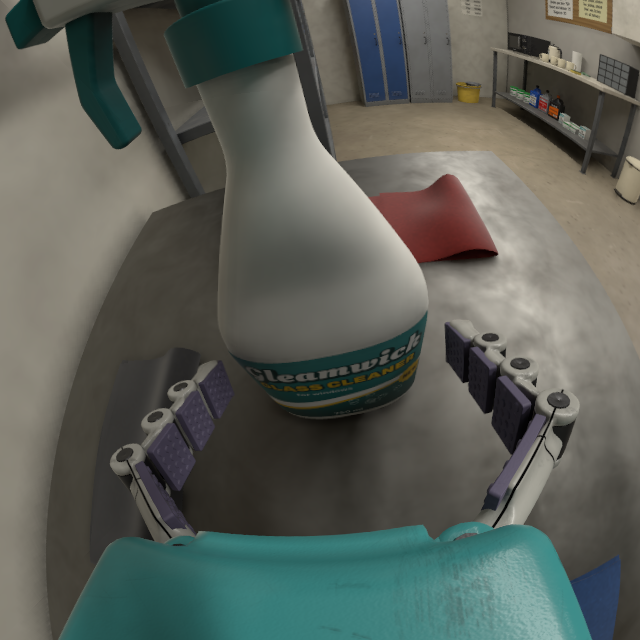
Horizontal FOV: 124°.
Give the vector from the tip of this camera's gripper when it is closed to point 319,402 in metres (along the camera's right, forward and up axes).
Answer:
(-0.007, 0.025, -0.028)

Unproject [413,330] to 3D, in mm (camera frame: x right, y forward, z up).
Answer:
(42, 129, -5)

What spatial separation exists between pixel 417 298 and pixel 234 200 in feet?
0.27

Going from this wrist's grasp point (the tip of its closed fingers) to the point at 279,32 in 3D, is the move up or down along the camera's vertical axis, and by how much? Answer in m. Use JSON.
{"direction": "up", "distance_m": 0.086}

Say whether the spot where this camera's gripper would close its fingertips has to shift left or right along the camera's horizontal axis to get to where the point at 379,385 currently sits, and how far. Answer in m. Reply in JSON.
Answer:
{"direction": "right", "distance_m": 0.027}

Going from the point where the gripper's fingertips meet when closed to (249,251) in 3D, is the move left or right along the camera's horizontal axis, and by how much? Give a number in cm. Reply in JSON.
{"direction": "left", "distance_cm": 2.9}

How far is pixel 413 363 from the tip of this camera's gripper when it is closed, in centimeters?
4.9

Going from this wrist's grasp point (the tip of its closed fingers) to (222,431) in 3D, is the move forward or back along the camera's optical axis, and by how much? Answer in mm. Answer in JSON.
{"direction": "forward", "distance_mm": 70}

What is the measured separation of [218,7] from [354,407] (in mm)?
201

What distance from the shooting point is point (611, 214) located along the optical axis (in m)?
1.35

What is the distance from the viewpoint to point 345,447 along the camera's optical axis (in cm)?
19.5

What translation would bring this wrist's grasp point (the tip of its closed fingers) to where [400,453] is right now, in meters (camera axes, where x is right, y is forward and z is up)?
(0.049, 0.036, -0.071)

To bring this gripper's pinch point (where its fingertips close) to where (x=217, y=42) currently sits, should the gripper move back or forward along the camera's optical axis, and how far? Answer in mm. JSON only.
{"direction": "back", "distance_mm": 108}

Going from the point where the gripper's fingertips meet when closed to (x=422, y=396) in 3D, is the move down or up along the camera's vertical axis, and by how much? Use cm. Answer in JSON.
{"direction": "down", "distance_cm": 3.5}

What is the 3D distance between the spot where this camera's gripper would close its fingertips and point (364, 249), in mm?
69

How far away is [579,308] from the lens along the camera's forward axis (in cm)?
20.9

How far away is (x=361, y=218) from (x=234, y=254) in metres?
0.04

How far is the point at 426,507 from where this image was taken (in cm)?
15.9

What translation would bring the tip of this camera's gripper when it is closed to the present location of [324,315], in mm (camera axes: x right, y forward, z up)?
(-5, -37, 23)

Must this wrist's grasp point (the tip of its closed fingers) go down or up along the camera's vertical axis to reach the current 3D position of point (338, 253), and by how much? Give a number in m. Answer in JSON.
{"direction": "up", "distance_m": 0.043}
